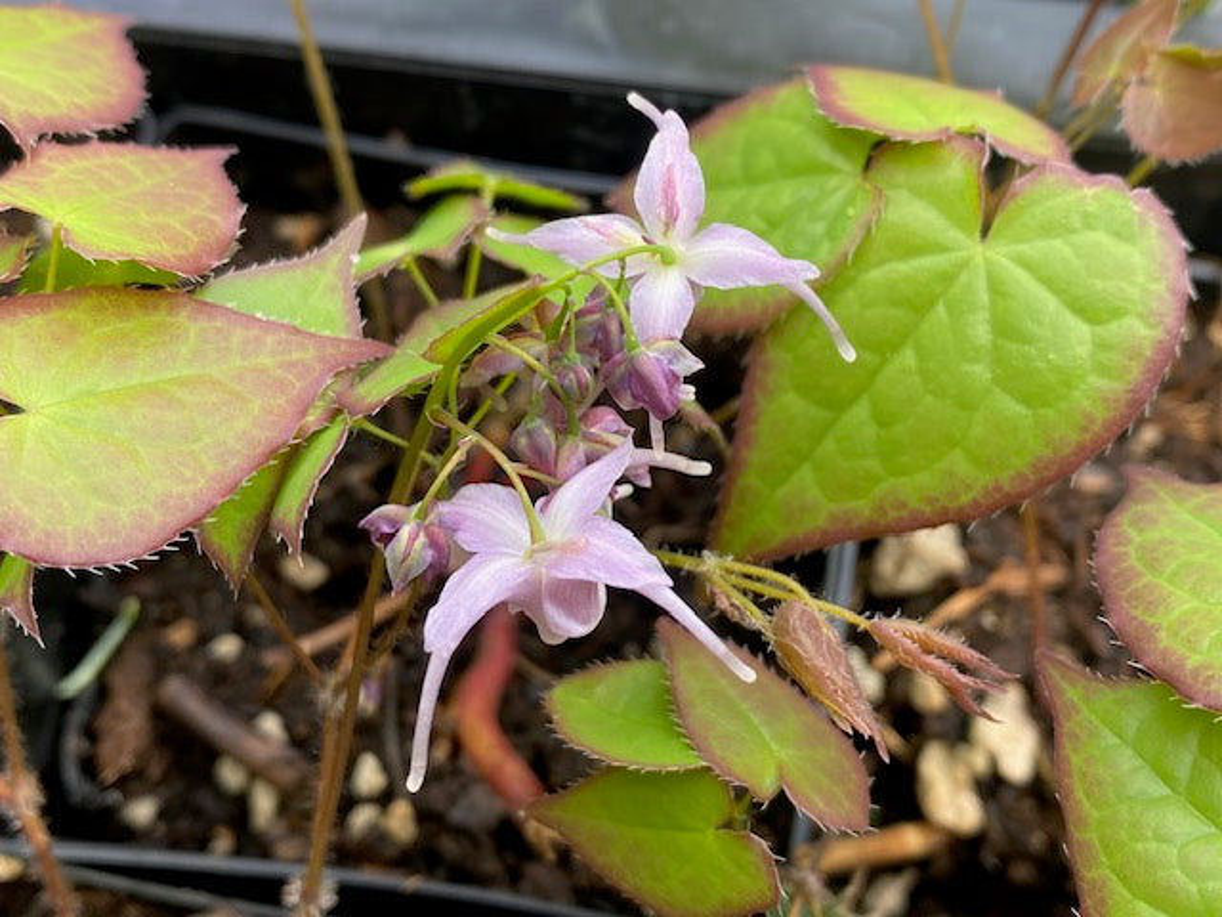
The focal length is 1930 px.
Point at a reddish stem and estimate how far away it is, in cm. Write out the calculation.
Pixel: (485, 713)
Endpoints: (484, 619), (514, 810)
Apparent size = √((514 - 484)² + (810 - 619)²) = 193 px
Physical size ≈ 2.9 cm
Distance from the camera = focal length × physical size / apparent size = 1930 × 2.9 / 193 = 29.0 cm
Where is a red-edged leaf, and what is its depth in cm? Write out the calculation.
Pixel: (930, 111)
Endpoints: (810, 83), (1068, 148)
Apparent size = √((1068 - 810)² + (148 - 83)²) = 266 px
Physical size ≈ 3.5 cm
Distance from the camera = focal length × physical size / apparent size = 1930 × 3.5 / 266 = 25.4 cm
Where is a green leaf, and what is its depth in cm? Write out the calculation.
Pixel: (955, 354)
Endpoints: (715, 533), (1158, 205)
Apparent size = √((1158 - 715)² + (533 - 205)²) = 551 px
Physical size ≈ 6.7 cm
Distance from the camera = focal length × physical size / apparent size = 1930 × 6.7 / 551 = 23.5 cm
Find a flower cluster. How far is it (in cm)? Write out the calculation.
Pixel: (585, 426)
Endpoints: (413, 788), (699, 169)
Apparent size = √((699 - 413)² + (788 - 169)²) = 682 px
Physical size ≈ 6.9 cm
Distance from the camera = focal length × physical size / apparent size = 1930 × 6.9 / 682 = 19.5 cm
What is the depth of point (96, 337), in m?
0.202
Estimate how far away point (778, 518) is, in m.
0.237
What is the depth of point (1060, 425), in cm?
22.8
